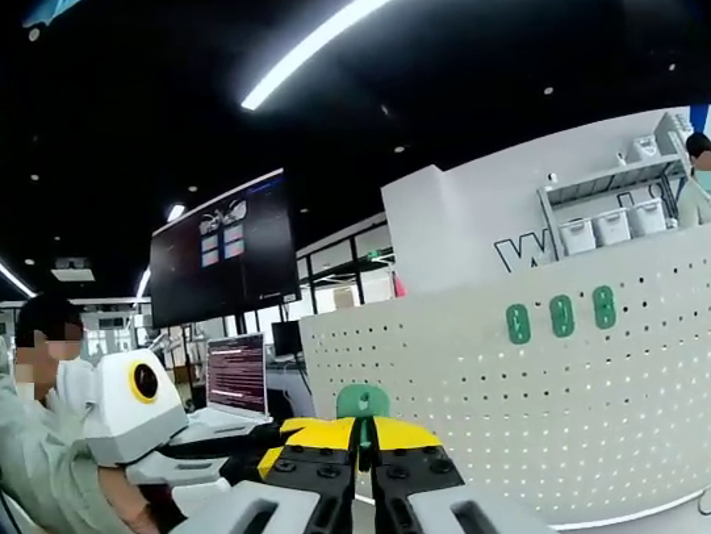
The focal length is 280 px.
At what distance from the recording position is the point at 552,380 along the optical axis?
228 millimetres

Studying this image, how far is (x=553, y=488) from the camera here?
0.193m

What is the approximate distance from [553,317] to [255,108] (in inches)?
77.55

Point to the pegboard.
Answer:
(606, 413)

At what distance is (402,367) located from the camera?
1.168 feet

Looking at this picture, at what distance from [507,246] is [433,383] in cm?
254.5

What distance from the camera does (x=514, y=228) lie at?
2387 mm

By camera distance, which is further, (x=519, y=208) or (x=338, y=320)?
(x=519, y=208)

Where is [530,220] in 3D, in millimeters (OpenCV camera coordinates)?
(1675, -480, 2282)

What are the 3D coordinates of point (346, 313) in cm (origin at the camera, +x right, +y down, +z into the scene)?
(-1.4, 7.2, 42.6)

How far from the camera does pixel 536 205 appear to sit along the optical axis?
2238 millimetres

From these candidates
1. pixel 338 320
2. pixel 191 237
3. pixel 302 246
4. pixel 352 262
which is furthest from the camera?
pixel 302 246

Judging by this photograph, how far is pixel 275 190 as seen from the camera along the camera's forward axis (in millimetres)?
688

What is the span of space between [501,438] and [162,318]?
961mm

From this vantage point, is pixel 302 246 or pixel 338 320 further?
pixel 302 246

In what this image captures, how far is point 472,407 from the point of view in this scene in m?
0.287

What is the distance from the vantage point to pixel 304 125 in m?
2.321

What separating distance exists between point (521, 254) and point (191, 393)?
432.3 cm
